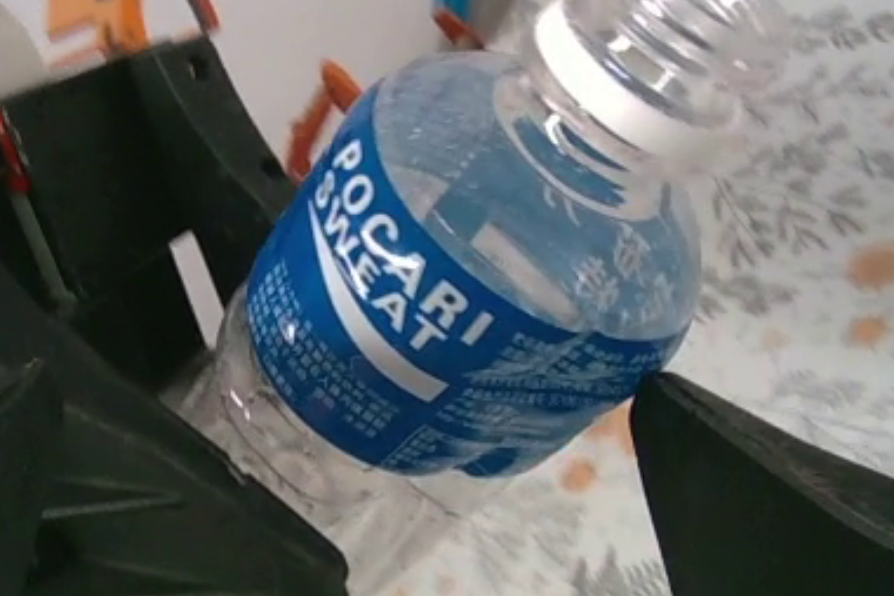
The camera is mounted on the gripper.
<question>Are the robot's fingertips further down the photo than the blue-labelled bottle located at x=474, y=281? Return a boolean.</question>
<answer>true</answer>
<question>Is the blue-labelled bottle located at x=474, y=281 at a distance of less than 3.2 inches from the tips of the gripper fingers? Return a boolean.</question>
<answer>true</answer>
